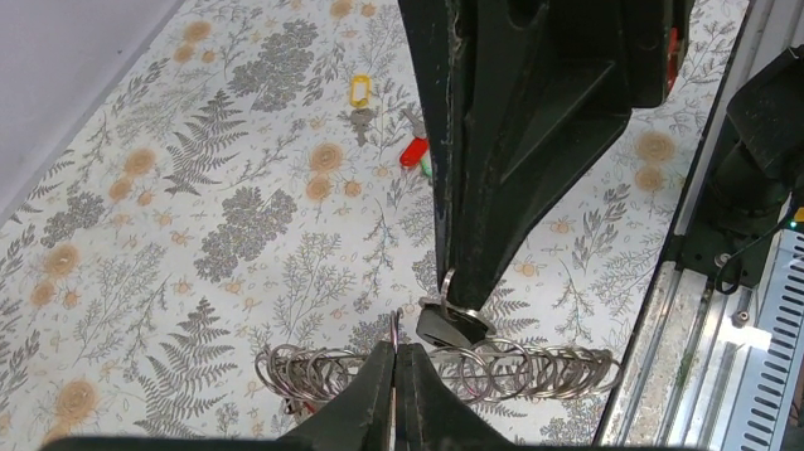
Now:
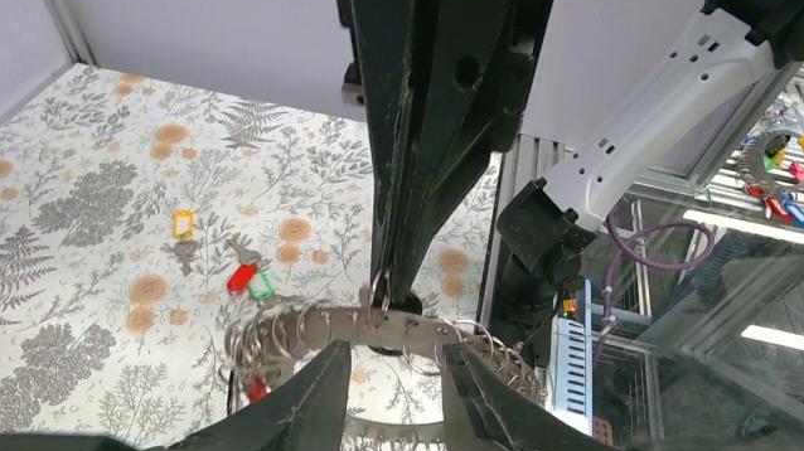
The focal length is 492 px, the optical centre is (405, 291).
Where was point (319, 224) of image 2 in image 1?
hidden
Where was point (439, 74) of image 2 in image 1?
moved
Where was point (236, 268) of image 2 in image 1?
[409, 142]
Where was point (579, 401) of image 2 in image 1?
[789, 332]
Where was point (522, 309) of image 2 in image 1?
[737, 214]
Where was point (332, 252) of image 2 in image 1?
hidden
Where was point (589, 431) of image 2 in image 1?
[795, 370]
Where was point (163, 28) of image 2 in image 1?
out of view
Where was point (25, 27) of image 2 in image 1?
out of view
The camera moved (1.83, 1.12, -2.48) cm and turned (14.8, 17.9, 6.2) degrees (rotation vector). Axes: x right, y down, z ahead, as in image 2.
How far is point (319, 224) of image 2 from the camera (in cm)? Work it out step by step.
Same point in image 1: hidden, so can't triangulate
Depth by eye ≈ 62.7 cm
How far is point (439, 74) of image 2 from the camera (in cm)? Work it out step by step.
Same point in image 1: it moved, so can't triangulate
Depth by eye ≈ 15.0 cm
